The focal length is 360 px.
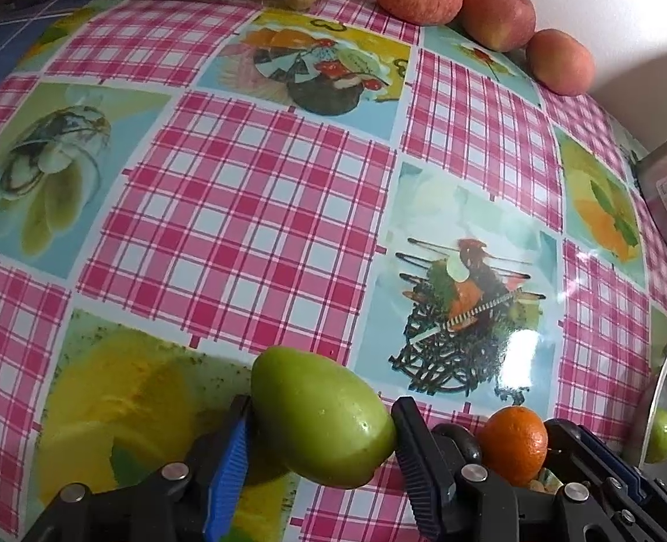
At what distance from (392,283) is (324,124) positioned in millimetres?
93

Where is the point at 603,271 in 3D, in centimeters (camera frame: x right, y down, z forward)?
(19.6, -0.5, 20.6)

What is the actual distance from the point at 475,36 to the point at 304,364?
13.13 inches

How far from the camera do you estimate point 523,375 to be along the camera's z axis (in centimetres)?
16.2

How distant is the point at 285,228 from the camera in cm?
15.8

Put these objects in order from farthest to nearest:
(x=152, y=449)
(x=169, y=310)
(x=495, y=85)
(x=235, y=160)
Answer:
(x=495, y=85)
(x=235, y=160)
(x=169, y=310)
(x=152, y=449)

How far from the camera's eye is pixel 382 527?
0.403 ft

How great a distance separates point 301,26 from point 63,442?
285 millimetres

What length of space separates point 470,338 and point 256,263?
106 mm

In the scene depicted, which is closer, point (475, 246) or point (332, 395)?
point (332, 395)

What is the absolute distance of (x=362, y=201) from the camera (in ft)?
0.565

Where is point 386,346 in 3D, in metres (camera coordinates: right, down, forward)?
(0.023, 0.032, 0.151)

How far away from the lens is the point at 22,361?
0.358 feet

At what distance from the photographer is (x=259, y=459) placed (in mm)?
123

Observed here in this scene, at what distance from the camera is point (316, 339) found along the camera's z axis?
0.475 ft

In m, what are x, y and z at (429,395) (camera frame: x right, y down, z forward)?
(0.043, 0.055, 0.148)

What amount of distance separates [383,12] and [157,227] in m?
0.265

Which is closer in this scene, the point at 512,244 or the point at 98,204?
the point at 98,204

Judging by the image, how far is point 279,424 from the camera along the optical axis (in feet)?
0.310

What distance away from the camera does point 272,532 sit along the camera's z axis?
113 millimetres

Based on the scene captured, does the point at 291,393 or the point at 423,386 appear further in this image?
the point at 423,386

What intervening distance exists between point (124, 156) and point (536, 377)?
243mm

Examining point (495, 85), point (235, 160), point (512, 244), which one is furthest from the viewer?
point (495, 85)
